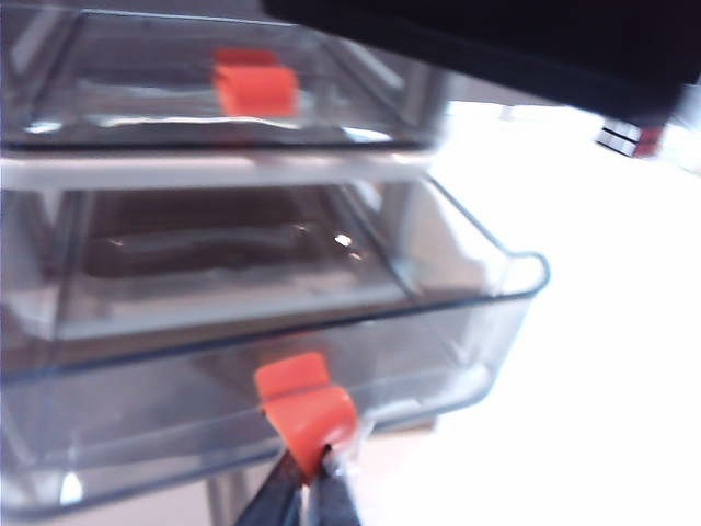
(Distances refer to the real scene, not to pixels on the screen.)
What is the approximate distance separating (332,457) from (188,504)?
0.148m

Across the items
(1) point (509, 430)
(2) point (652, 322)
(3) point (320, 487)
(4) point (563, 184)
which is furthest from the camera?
(4) point (563, 184)

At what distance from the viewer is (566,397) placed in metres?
0.286

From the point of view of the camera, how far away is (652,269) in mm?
428

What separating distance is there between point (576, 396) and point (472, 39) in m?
0.251

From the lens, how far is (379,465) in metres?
0.232

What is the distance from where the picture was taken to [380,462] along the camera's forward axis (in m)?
0.233

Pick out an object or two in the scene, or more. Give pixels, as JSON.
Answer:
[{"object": "drawer cabinet", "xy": [220, 169]}]

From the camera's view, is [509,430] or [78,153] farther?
[509,430]

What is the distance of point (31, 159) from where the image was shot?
116 millimetres

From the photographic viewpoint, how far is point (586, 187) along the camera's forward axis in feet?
1.857

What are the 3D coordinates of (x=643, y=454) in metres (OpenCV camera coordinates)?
(0.147, 0.098, 0.259)

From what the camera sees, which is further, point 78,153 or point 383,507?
point 383,507

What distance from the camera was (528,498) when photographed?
0.750ft

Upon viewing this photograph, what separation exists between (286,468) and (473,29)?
8.5 centimetres

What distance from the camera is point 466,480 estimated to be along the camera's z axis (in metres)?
0.231

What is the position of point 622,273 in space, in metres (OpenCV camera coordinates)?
(0.217, 0.007, 0.414)

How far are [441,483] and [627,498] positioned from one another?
89 mm
